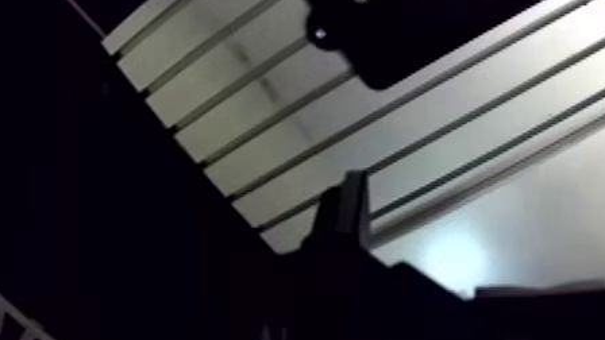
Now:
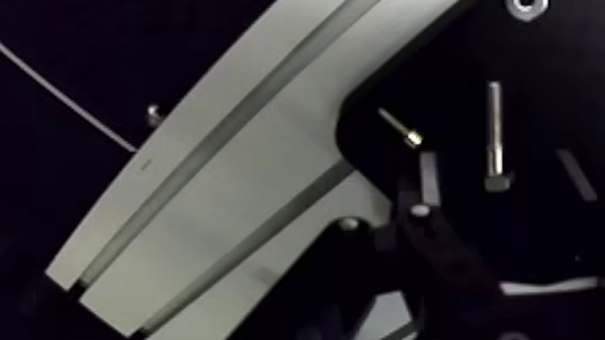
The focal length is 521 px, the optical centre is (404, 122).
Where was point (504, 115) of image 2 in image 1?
out of view
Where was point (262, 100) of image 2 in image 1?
out of view
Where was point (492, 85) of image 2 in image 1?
out of view
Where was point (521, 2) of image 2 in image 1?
out of view
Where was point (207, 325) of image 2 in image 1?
[192, 83]
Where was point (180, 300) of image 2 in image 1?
[180, 66]
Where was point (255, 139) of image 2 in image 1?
out of view
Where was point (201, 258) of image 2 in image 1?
[203, 33]
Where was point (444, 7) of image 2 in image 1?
out of view
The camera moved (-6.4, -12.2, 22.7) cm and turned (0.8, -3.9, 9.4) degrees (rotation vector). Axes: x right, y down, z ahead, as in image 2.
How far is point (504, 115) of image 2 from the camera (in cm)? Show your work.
Match in image 1: out of view, so can't triangulate
Estimated depth ≈ 22.1 cm
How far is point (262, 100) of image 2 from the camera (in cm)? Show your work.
Match in image 1: out of view, so can't triangulate
Estimated depth ≈ 22.6 cm
